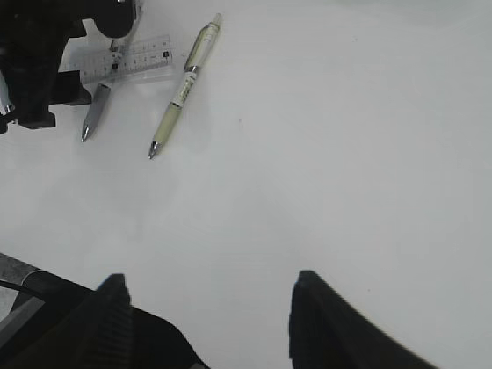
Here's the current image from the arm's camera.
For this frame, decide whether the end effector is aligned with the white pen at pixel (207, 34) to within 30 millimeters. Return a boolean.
false

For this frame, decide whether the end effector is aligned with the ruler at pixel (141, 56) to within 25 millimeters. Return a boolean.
false

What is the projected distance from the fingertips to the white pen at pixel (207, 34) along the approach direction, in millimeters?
about 321 millimeters

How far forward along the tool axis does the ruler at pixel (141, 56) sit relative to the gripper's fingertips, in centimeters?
about 32.8 centimeters

